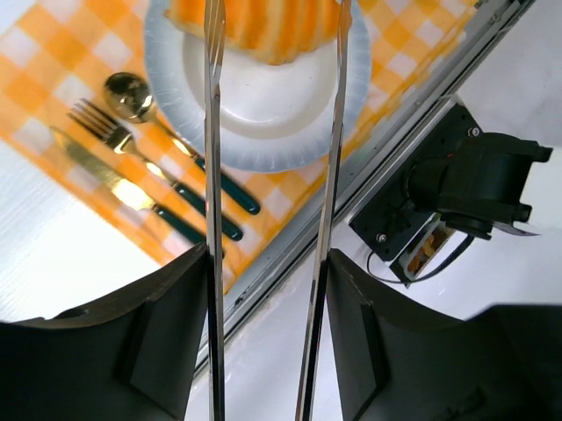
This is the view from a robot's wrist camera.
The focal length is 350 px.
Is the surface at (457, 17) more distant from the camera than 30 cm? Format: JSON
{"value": true}

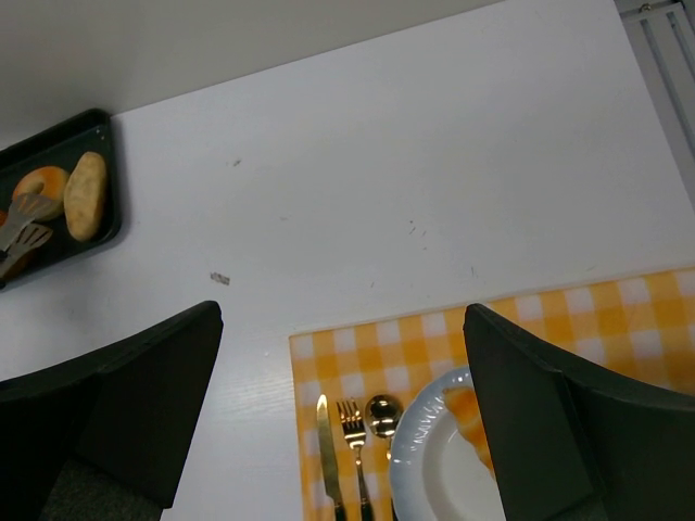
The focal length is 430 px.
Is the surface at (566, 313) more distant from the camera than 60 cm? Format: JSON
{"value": false}

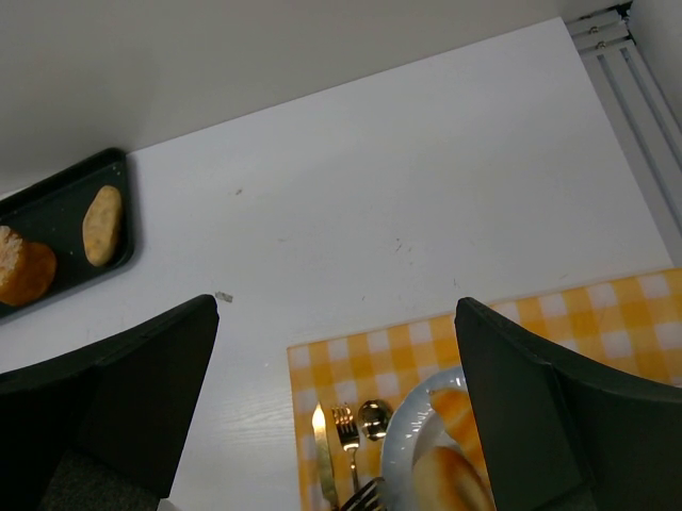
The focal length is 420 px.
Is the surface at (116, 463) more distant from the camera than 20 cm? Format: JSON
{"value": false}

